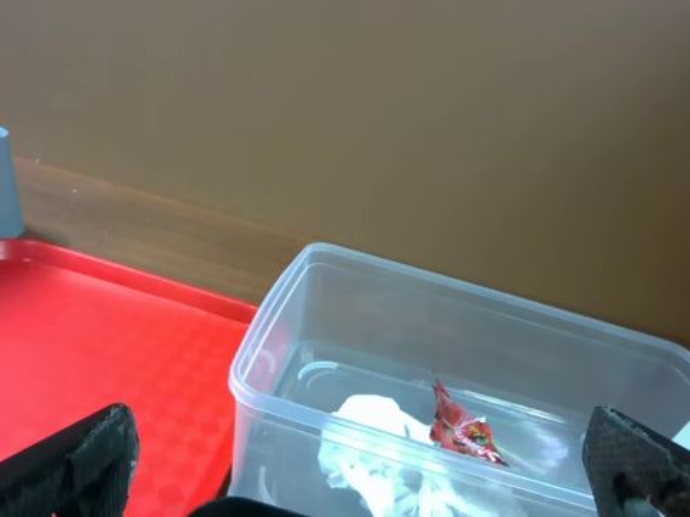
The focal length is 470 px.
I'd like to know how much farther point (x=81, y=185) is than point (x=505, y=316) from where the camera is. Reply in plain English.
Seen from the camera, point (x=81, y=185) lies further off than point (x=505, y=316) by about 248 millimetres.
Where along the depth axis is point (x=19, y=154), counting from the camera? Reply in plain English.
Point (x=19, y=154) appears at a camera distance of 646 millimetres.
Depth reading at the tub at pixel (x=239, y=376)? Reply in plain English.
From the lens, the tub at pixel (x=239, y=376) is about 222 millimetres away.
